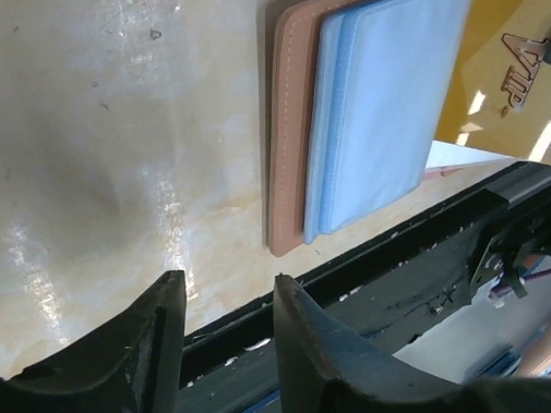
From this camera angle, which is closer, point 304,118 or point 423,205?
point 304,118

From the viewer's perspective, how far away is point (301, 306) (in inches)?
4.39

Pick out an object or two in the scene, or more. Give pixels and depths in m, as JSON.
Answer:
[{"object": "yellow card", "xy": [525, 68], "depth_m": 0.187}]

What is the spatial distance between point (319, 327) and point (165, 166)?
75 millimetres

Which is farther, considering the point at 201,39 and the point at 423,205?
the point at 423,205

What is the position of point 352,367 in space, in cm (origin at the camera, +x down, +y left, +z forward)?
(2.6, -1.2, 7.6)

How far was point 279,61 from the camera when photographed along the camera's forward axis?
14.8cm

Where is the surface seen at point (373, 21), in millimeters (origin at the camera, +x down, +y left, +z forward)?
(-56, -29, 149)

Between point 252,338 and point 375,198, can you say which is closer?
point 375,198

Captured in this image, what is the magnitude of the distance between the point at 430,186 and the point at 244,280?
0.117 meters

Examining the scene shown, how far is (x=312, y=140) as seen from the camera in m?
0.172

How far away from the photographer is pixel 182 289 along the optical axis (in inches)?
5.32

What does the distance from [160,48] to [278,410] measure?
0.257 m

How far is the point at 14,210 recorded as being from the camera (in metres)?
0.123

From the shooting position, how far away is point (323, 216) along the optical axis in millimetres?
198

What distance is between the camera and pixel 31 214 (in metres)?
0.126

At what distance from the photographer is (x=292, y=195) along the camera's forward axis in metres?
0.192

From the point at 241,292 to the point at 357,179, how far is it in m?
0.072
